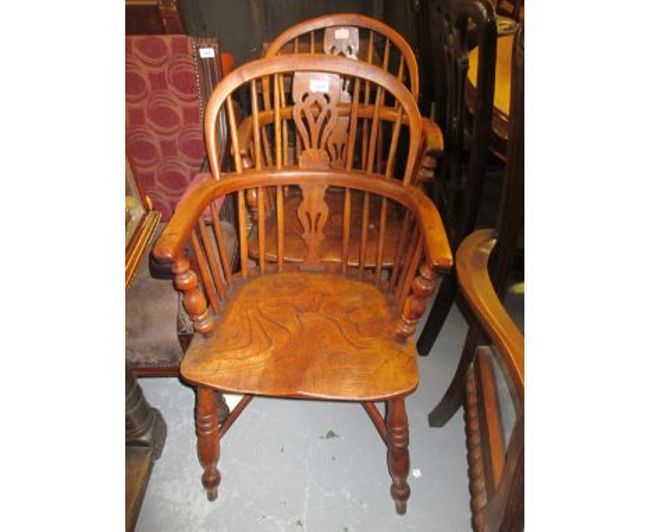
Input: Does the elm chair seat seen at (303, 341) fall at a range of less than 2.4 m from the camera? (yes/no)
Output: Yes.
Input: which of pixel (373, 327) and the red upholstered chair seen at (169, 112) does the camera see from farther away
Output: red upholstered chair seen at (169, 112)
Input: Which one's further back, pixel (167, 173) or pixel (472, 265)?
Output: pixel (167, 173)
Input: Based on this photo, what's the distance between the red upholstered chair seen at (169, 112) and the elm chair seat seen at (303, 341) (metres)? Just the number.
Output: 0.84
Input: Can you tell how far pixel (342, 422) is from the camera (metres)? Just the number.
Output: 1.75
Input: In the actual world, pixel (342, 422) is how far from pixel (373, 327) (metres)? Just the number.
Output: 0.46
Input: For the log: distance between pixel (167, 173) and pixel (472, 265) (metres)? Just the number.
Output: 1.10
